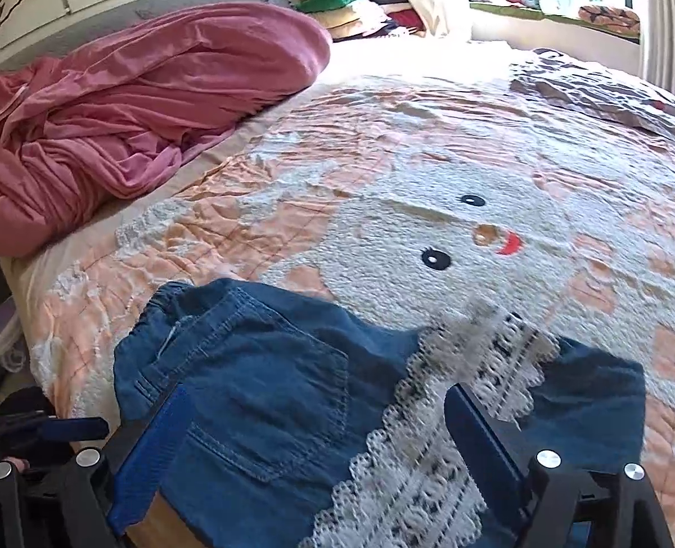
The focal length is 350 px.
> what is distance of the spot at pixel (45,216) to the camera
47.3 cm.
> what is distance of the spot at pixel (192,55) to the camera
60.7 cm.
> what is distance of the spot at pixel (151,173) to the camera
58.5 cm.
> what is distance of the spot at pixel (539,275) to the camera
26.5 cm.
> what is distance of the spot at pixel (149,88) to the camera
58.3 cm.
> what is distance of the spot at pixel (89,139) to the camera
51.8 cm.
